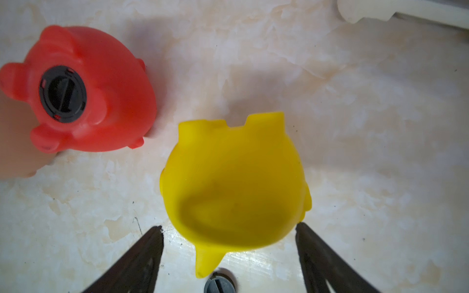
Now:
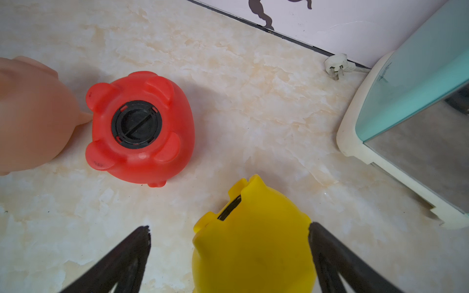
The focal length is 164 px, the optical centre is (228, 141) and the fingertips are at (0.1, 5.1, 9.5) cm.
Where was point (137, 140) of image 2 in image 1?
[72, 112]
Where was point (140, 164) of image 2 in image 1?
[88, 133]
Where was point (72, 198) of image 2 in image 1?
[88, 176]
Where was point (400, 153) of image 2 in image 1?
out of view
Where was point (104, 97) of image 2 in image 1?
[17, 80]
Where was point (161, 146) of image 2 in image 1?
[91, 108]
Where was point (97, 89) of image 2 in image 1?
[6, 74]
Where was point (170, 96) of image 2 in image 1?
[73, 46]
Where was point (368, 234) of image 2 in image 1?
[392, 117]
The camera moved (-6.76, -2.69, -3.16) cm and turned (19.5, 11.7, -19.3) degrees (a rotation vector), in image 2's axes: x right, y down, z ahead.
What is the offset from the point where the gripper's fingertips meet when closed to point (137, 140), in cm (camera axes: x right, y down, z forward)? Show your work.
Same point in image 1: (72, 112)
Lens distortion: small
With the camera's turn undone = (72, 112) rotated by (-19.5, -11.7, 19.3) degrees = (21, 102)
Parallax in x = 21 - 137 = -116 px
Pixels from centre = 21 - 228 = -207 px
Depth = (focal length * move right - pixels from centre * move ahead) / parallax = (164 * (-6.76) - (-207) * (-3.16)) / (-116) = (-1108.64 - 654.12) / (-116) = -1762.76 / (-116) = 15.2 cm
Right of the camera = (x - centre x) * depth / focal length = (137 - 228) * 15.2 / 164 = -8.4 cm
Down from the camera = (y - centre y) * depth / focal length = (140 - 141) * 15.2 / 164 = -0.1 cm
Offset = (right, down, depth) - fingertips = (-8.4, -0.1, 15.2) - (0.1, 5.1, 9.5) = (-8.5, -5.2, 5.7) cm
Would closing now pinch that exact spot? no
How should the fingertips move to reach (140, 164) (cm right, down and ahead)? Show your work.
Same point in image 1: (88, 133)
Lens distortion: small
With the camera's turn undone = (88, 133) rotated by (-19.5, -11.7, 19.3) degrees = (23, 130)
Parallax in x = 23 - 140 = -117 px
Pixels from centre = 23 - 228 = -205 px
Depth = (focal length * move right - pixels from centre * move ahead) / parallax = (164 * (-6.76) - (-205) * (-3.16)) / (-117) = (-1108.64 - 647.8) / (-117) = -1756.44 / (-117) = 15.0 cm
Right of the camera = (x - centre x) * depth / focal length = (140 - 228) * 15.0 / 164 = -8.0 cm
Down from the camera = (y - centre y) * depth / focal length = (164 - 141) * 15.0 / 164 = 2.1 cm
Offset = (right, down, depth) - fingertips = (-8.0, 2.1, 15.0) - (0.1, 5.1, 9.5) = (-8.1, -3.0, 5.5) cm
Would closing now pinch that exact spot? no
